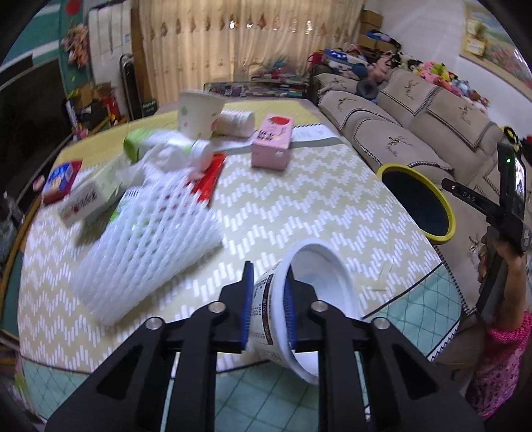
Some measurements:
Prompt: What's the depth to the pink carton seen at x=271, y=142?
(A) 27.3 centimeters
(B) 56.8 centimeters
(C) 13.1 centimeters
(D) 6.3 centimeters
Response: A

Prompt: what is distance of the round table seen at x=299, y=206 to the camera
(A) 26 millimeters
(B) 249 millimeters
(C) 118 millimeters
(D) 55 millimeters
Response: B

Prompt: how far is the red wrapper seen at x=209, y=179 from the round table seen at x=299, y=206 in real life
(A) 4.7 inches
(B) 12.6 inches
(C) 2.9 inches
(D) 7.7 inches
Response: A

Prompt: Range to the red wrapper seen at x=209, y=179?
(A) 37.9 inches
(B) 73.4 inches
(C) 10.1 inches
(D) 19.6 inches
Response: C

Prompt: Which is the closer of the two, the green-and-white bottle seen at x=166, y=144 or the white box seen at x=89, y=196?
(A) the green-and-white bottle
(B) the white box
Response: B

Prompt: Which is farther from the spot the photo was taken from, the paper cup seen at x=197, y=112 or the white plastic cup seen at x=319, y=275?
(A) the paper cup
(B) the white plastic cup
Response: A

